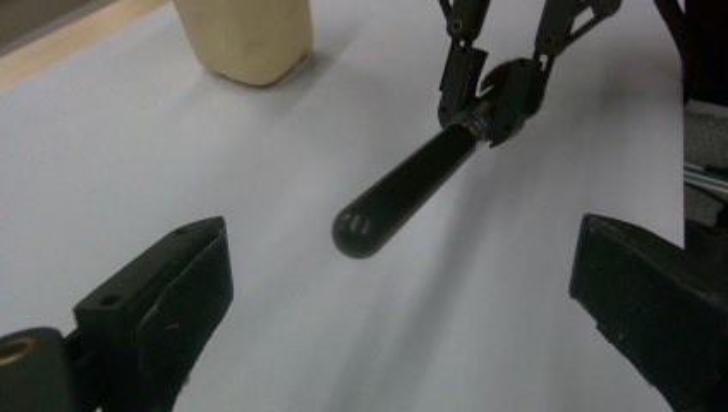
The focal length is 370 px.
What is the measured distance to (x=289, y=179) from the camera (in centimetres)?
24.5

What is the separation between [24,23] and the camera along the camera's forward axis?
105.4 cm

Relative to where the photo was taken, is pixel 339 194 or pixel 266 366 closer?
pixel 266 366

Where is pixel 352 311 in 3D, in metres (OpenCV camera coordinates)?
(-0.006, 0.054, 0.190)

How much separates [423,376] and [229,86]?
0.262 meters

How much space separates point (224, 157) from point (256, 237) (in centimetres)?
7.4

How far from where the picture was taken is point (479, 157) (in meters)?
0.259

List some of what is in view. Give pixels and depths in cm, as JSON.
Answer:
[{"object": "black handle", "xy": [404, 187], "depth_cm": 12.2}]

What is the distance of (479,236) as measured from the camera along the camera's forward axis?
0.219 metres

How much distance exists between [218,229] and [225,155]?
186mm

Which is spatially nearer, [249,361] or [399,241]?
[249,361]

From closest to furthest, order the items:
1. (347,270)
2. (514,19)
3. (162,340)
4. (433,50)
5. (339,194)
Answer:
(162,340), (347,270), (339,194), (433,50), (514,19)

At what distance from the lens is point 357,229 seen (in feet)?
0.354

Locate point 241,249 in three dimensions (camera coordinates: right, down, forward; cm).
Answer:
(-7.0, 2.5, 21.2)

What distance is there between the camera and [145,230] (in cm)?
22.0

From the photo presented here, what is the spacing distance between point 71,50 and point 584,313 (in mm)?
488

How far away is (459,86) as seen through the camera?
17.0 cm

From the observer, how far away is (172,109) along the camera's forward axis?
28.9 centimetres
